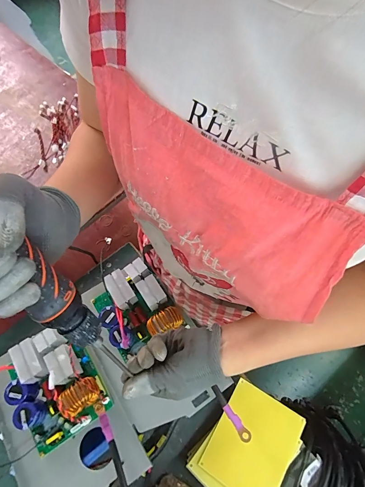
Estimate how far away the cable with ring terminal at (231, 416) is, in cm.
45.0
